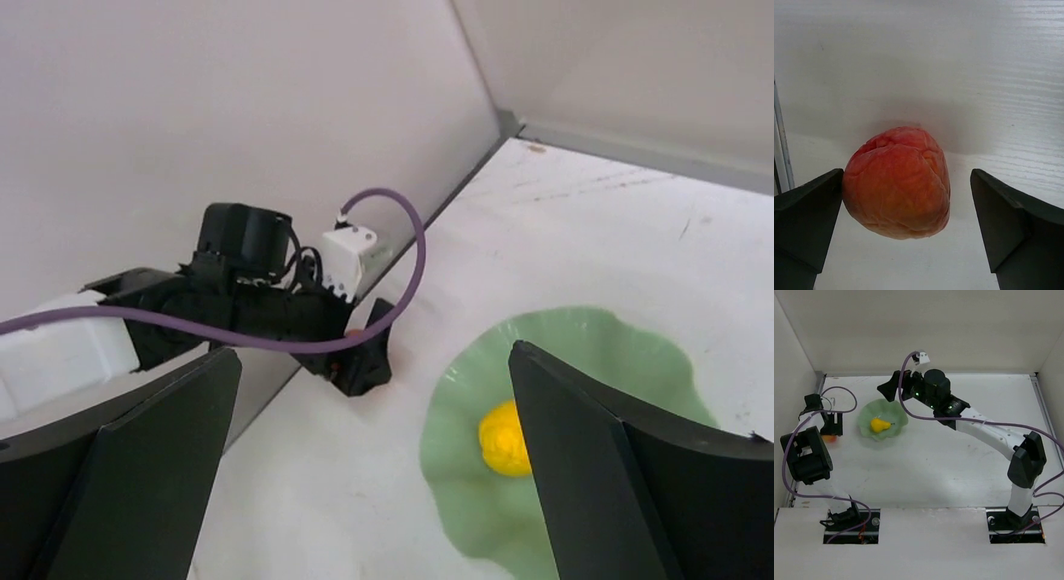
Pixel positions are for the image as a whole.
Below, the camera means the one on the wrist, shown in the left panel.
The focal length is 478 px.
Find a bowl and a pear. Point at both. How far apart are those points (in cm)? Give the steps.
Bowl: pixel (580, 356), depth ~ 42.6 cm
Pear: pixel (504, 439), depth ~ 39.4 cm
Difference in the image plane ~ 10.0 cm
Depth difference = 42.6 - 39.4 = 3.2 cm
Total distance = sqrt(difference in the image plane**2 + depth difference**2) = sqrt(10.0**2 + 3.2**2) = 10.5 cm
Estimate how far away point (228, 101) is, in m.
0.52
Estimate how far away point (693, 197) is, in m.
0.48
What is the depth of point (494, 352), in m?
0.46
